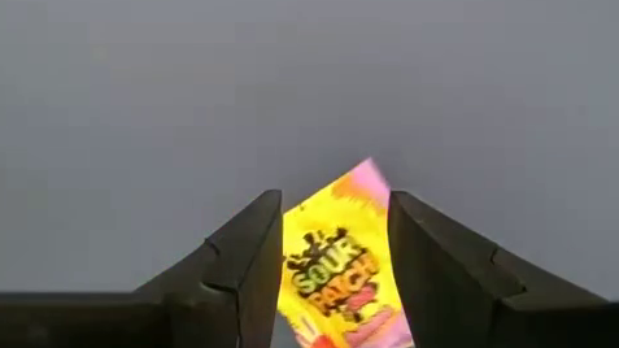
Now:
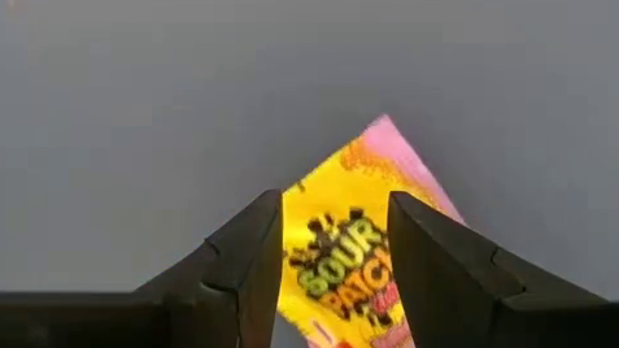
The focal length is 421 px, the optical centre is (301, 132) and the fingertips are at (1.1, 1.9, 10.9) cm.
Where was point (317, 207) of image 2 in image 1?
[311, 224]
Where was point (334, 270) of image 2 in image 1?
[320, 274]
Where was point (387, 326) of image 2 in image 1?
[359, 322]
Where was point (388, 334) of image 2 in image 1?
[359, 329]
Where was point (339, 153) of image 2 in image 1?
[331, 184]
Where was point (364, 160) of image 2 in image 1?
[350, 192]
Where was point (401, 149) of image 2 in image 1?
[381, 187]
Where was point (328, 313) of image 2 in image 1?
[314, 310]
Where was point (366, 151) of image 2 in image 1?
[353, 185]
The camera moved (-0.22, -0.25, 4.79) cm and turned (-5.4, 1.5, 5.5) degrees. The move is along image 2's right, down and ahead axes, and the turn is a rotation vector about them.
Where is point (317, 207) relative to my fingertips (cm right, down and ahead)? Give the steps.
In image 1: (311, 224)
Lens distortion: small
Corrected for the turn = (311, 224) rotated by (5.4, -1.5, -5.5) degrees = (307, 182)
Shift in y = 182 − 207 = -25 px
Pixels from centre = 182 − 132 = 50 px
Depth = (focal length × move down − pixels from centre × move ahead) / shift = (421 × (-0.25) − 50 × 4.79) / (-25) = (-105.25 − 239.5) / (-25) = -344.75 / (-25) = 13.8 cm
Right of the camera = (x − centre x) × depth / focal length = (317 − 301) × 13.8 / 421 = 0.5 cm
Down from the camera = (y − centre y) × depth / focal length = (207 − 132) × 13.8 / 421 = 2.5 cm
From the fingertips = (right, down, depth) − fingertips = (0.5, 2.5, 13.8) − (1.1, 1.9, 10.9) = (-0.6, 0.6, 2.9) cm
Between the fingers? no
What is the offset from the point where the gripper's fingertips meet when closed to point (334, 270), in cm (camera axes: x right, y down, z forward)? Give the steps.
In image 1: (320, 274)
Lens distortion: small
Corrected for the turn = (320, 274) rotated by (5.4, -1.5, -5.5) degrees = (320, 229)
Shift in y = 229 − 270 = -41 px
Pixels from centre = 229 − 132 = 97 px
Depth = (focal length × move down − pixels from centre × move ahead) / shift = (421 × (-0.25) − 97 × 4.79) / (-41) = (-105.25 − 464.63) / (-41) = -569.88 / (-41) = 13.9 cm
Right of the camera = (x − centre x) × depth / focal length = (334 − 301) × 13.9 / 421 = 1.1 cm
Down from the camera = (y − centre y) × depth / focal length = (270 − 132) × 13.9 / 421 = 4.6 cm
From the fingertips = (right, down, depth) − fingertips = (1.1, 4.6, 13.9) − (1.1, 1.9, 10.9) = (0.0, 2.7, 3.0) cm
Between the fingers? no
